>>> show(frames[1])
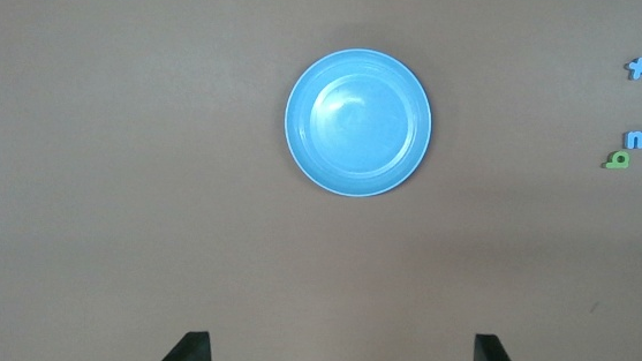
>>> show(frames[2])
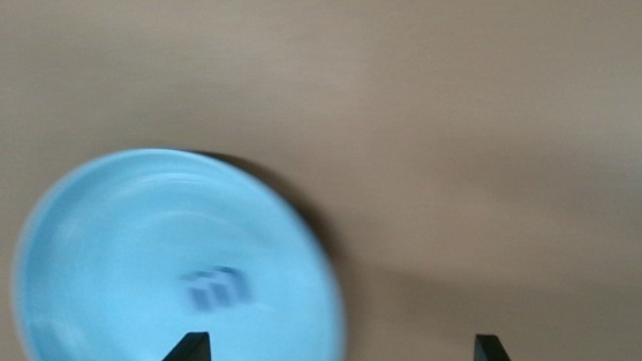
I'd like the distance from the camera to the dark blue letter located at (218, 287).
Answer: Close to 27.1 cm.
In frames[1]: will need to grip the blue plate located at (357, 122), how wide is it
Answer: 20.1 cm
